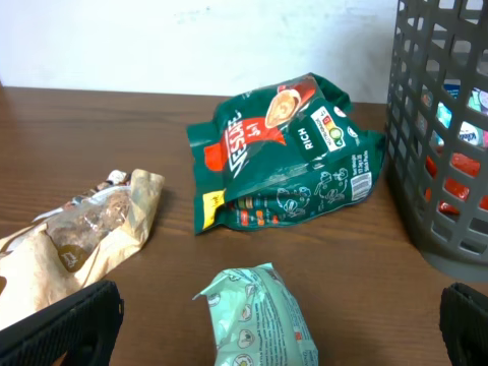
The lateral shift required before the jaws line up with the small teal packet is 1.0 centimeters to the left.
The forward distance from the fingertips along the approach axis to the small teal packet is 6.9 centimeters.
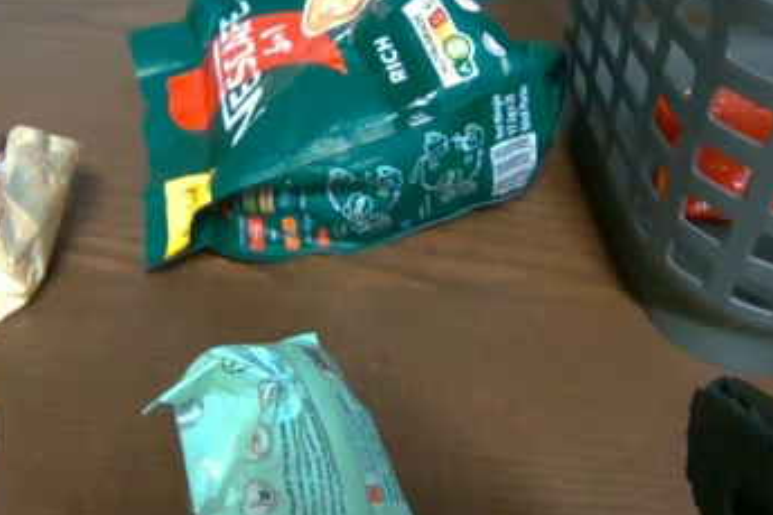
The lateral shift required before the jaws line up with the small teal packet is 1.0 centimeters to the left.
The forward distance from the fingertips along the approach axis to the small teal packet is 6.9 centimeters.
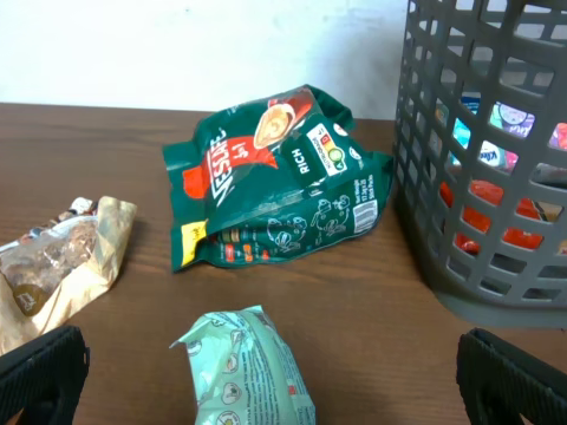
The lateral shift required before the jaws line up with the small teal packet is 1.0 centimeters to the left.
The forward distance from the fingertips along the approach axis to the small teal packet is 6.9 centimeters.
